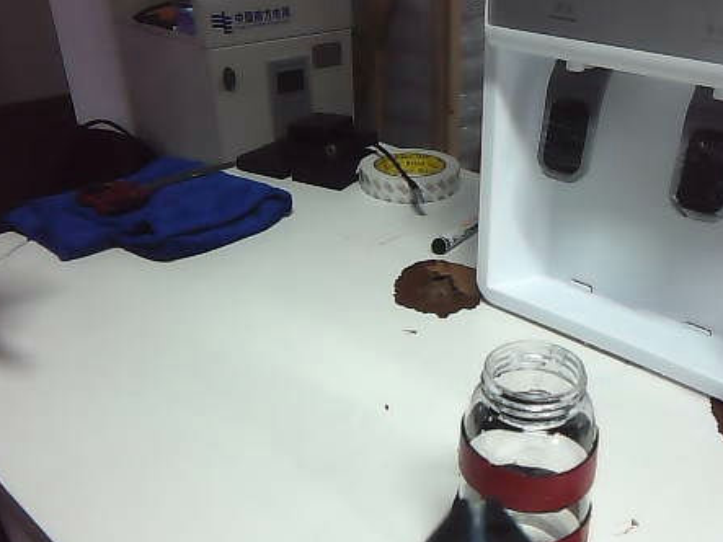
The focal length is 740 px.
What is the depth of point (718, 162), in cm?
45.0
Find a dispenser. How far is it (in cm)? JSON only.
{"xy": [709, 100], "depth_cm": 44.6}
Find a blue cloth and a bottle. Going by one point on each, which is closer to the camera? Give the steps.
Blue cloth: pixel (201, 214), depth ≈ 72.0 cm
Bottle: pixel (527, 451), depth ≈ 31.6 cm
Compare the depths: 31.6 < 72.0
Closer: bottle
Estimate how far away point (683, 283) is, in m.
0.552
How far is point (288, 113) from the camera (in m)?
2.115
